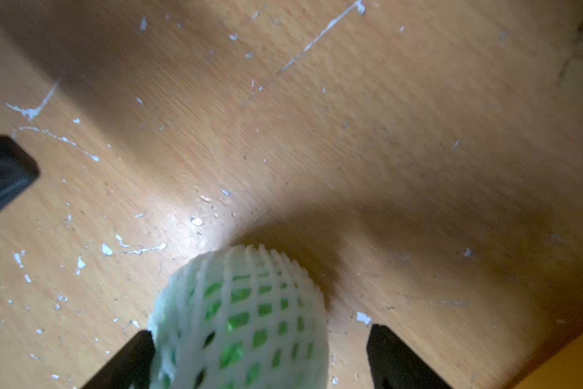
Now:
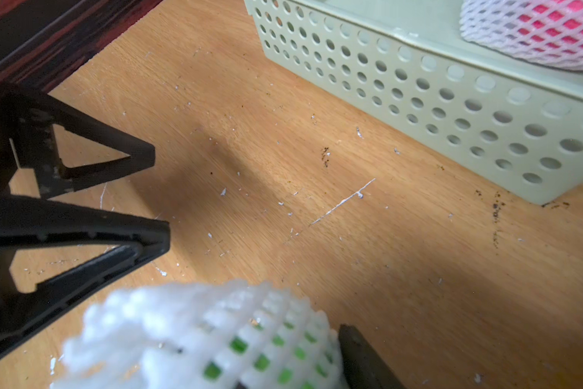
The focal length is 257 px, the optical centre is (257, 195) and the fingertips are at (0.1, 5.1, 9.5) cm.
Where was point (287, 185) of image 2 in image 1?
[241, 1]
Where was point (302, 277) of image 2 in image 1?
[269, 151]
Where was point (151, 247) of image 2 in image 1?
out of view
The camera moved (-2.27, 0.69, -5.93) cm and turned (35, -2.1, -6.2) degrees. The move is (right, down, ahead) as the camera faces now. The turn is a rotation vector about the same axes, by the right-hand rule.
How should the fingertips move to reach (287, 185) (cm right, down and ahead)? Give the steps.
In image 1: (241, 1)
Lens distortion: small
Without the rotation = (241, 1) rotated by (-35, 2.1, 6.2) degrees = (262, 186)
Disparity in x = 262 - 287 = -25 px
Pixels from centre = 262 - 257 = 5 px
Depth = (focal length × move right - pixels from centre × move ahead) / disparity = (257 × (-2.27) - 5 × (-5.93)) / (-25) = (-583.39 - (-29.65)) / (-25) = -553.74 / (-25) = 22.1 cm
Right of the camera = (x - centre x) × depth / focal length = (287 - 257) × 22.1 / 257 = 2.6 cm
Down from the camera = (y - centre y) × depth / focal length = (185 - 195) × 22.1 / 257 = -0.9 cm
From the fingertips = (right, down, depth) - fingertips = (2.6, -0.9, 22.1) - (0.1, 5.1, 9.5) = (2.5, -6.0, 12.6) cm
If I closed now, would that point be between the fingertips? no
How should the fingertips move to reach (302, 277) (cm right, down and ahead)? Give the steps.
In image 1: (269, 151)
Lens distortion: small, but non-square pixels can throw off triangulation
Depth ≈ 18.2 cm
Right of the camera ≈ 3.2 cm
Down from the camera ≈ 5.4 cm
From the fingertips = (right, down, depth) - fingertips = (3.2, 5.4, 18.2) - (0.1, 5.1, 9.5) = (3.1, 0.3, 8.7) cm
If I closed now, would that point be between the fingertips? no
